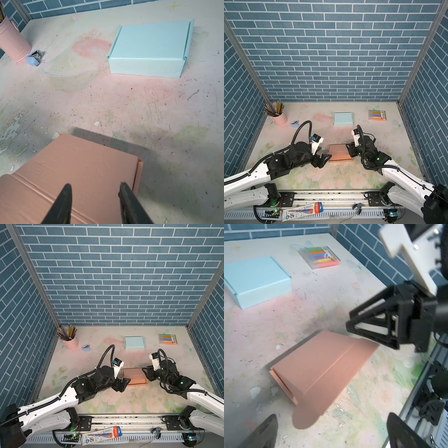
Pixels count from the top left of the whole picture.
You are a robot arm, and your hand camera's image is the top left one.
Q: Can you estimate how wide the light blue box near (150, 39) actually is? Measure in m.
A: Just about 0.154 m.
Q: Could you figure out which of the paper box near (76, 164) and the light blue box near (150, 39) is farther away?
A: The light blue box lies farther out.
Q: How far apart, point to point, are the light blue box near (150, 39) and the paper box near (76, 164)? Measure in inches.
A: It comes to 10.9 in.
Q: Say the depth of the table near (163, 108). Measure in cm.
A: Maybe 24.2 cm.
